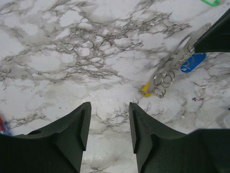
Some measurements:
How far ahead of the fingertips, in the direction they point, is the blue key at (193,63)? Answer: Approx. 9.9cm.
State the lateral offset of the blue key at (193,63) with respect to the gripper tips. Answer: 13.5cm to the right.
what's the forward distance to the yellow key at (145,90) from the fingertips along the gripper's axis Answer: Approx. 11.5cm.
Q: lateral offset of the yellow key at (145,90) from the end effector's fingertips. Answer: 7.2cm to the right.
